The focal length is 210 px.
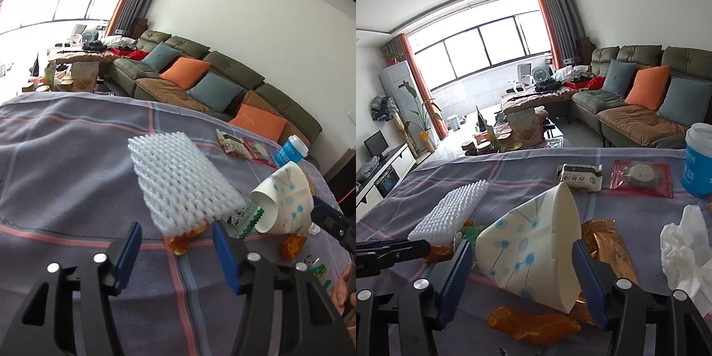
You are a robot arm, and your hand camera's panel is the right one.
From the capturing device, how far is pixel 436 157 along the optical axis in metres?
2.877

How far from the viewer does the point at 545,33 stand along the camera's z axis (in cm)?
380.3

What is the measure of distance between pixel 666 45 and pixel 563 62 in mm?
2132

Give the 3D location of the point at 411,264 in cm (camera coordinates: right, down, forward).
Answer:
(-15.4, 10.7, 20.9)

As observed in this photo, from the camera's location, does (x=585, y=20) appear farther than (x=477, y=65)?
No

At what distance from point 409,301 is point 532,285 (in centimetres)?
8.4

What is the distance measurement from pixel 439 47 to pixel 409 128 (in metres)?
2.301

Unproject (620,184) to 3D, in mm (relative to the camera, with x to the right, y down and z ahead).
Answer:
(109, 8, 242)

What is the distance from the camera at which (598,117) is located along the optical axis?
1.552m

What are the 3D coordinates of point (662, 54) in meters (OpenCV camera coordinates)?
(1.176, -1.131, 1.335)

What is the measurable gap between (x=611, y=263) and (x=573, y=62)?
11.738 feet

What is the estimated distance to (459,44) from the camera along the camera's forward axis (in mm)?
3745

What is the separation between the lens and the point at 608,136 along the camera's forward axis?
151.6cm

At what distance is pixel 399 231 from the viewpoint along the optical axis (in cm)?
26.2

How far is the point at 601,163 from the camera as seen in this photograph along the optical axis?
0.286 meters

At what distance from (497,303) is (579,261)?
0.103m

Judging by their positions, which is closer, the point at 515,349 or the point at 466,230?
the point at 515,349

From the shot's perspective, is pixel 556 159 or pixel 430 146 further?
pixel 430 146

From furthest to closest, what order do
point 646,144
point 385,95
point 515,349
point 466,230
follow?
point 385,95
point 646,144
point 466,230
point 515,349

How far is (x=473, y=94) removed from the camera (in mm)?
4358

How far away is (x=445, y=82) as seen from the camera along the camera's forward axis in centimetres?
412.8

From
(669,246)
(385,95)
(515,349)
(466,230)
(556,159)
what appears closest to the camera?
(515,349)

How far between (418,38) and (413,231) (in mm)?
4604
